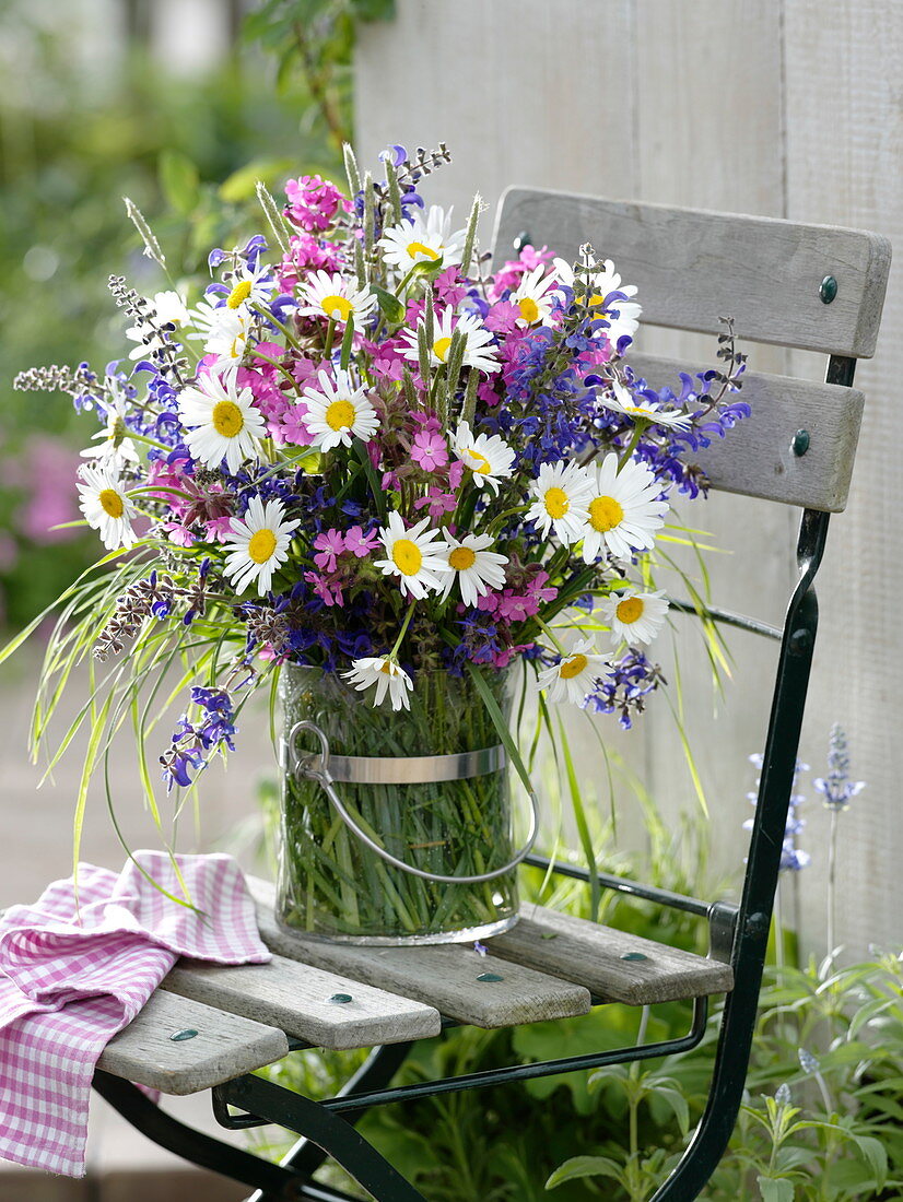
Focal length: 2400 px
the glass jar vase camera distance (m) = 1.51
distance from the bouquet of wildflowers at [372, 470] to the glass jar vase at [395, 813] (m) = 0.22
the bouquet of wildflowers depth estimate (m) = 1.44
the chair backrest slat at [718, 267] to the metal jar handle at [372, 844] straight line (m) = 0.47
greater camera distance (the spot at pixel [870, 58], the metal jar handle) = spot at pixel [870, 58]
